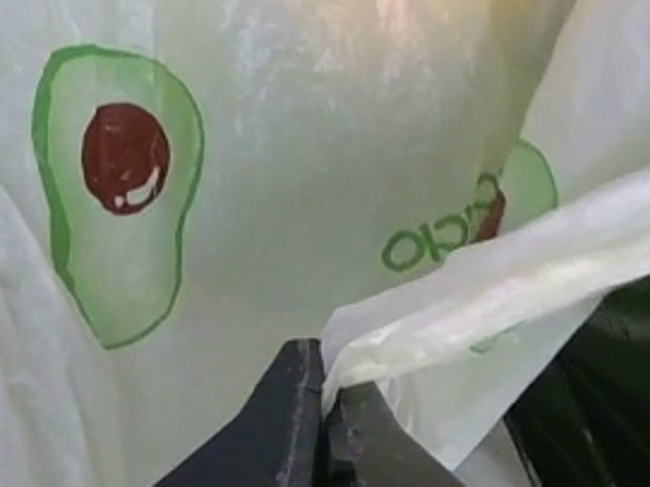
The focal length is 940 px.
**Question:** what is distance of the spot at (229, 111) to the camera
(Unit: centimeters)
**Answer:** Roughly 25.5 cm from the viewpoint.

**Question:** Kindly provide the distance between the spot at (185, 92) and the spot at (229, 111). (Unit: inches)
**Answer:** Straight line: 0.5 in.

